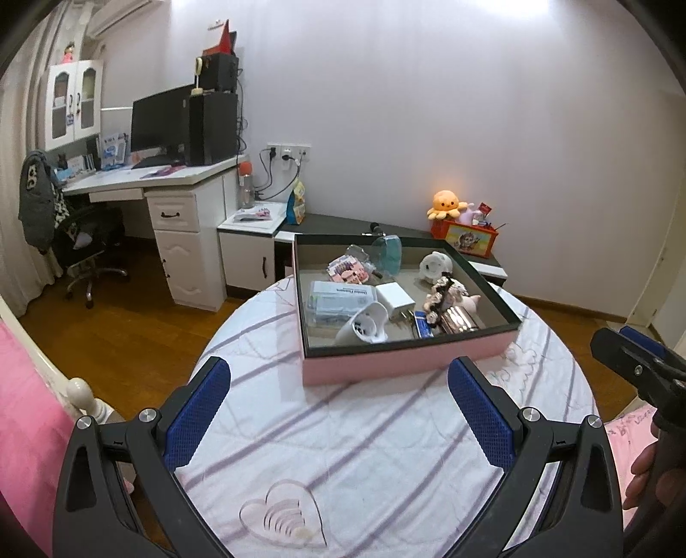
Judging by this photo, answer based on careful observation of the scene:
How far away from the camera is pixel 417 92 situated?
105.2cm

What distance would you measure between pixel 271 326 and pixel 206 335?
3.462 feet

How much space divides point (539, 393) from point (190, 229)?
1.272 meters

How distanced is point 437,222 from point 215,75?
1353 millimetres

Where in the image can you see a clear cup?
(388, 253)

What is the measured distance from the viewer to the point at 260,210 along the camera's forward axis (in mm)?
1326

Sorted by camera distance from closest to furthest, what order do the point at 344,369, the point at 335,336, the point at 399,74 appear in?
the point at 344,369 → the point at 335,336 → the point at 399,74

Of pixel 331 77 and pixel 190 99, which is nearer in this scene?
pixel 190 99

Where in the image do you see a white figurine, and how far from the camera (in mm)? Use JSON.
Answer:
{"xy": [433, 265], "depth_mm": 411}

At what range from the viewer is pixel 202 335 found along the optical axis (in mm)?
1182

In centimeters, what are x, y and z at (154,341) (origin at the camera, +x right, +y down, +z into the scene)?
(-92.3, 29.7, 108.3)

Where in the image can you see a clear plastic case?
[340, 302]

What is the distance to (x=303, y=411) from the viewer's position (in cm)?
23.1

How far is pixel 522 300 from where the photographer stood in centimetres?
161.8

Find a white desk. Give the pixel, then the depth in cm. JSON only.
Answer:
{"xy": [171, 180], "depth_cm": 90.5}

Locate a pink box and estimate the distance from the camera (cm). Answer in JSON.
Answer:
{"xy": [403, 365], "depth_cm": 26.7}

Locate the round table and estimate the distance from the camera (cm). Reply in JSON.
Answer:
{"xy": [386, 450], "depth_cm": 20.4}

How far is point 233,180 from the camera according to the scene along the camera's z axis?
1.242 meters

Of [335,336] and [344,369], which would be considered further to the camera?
[335,336]

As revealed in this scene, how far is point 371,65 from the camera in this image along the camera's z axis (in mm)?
997

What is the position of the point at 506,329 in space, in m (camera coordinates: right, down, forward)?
(0.215, 0.059, 0.280)

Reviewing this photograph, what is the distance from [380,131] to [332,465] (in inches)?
55.08

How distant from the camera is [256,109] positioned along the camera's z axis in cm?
118.2
